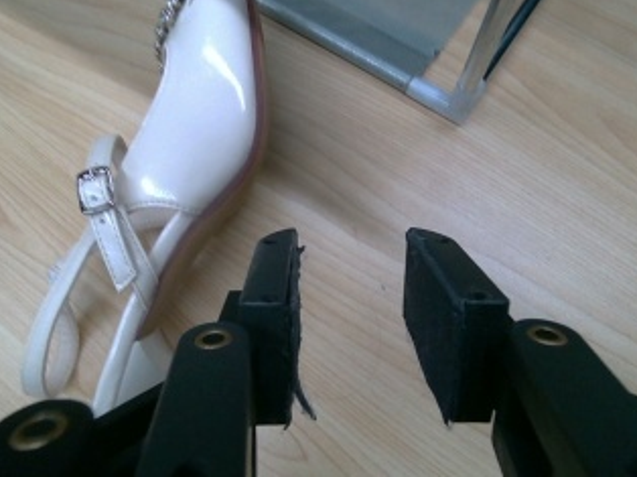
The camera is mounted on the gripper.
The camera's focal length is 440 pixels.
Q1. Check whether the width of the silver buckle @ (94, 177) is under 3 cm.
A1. Yes.

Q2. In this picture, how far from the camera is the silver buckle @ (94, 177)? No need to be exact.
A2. 16 cm.

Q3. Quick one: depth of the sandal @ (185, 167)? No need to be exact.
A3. 17 cm.

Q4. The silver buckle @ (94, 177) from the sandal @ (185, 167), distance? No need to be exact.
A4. 3 cm.

